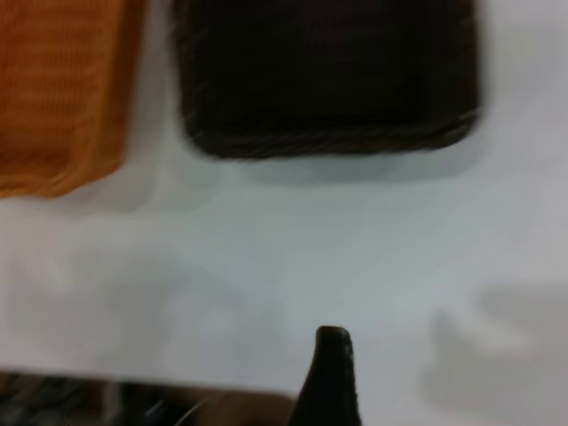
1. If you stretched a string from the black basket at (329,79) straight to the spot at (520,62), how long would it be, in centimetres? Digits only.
14.3
